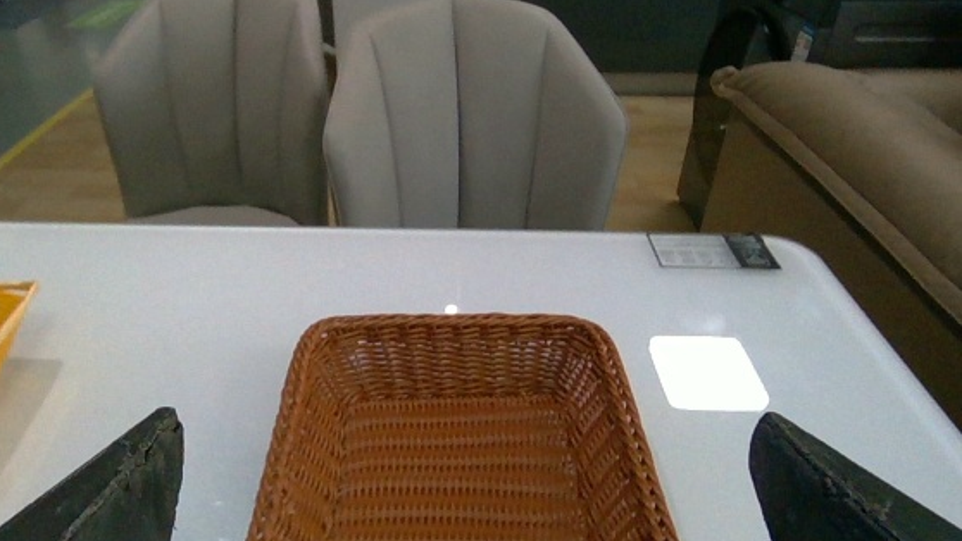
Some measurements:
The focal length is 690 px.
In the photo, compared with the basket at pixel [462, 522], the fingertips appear higher.
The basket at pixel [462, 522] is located 15.1 inches from the end effector's fingertips.
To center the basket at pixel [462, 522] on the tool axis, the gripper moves 1.0 inches to the right and 11.9 inches down.
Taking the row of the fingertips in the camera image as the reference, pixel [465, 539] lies below it.
